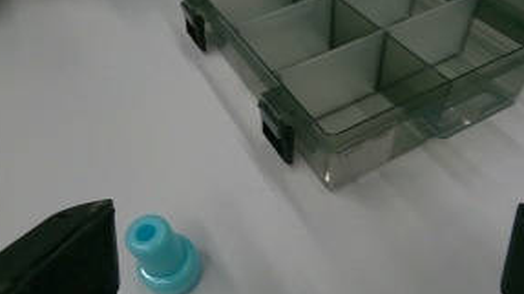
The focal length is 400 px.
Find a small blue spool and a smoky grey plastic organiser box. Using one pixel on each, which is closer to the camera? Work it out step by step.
Small blue spool: pixel (163, 251), depth ≈ 15.2 cm
Smoky grey plastic organiser box: pixel (384, 52), depth ≈ 21.0 cm
Comparison: 15.2 < 21.0
Answer: small blue spool
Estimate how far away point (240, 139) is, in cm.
22.6
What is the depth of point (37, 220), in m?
0.208
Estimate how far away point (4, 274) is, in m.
0.060
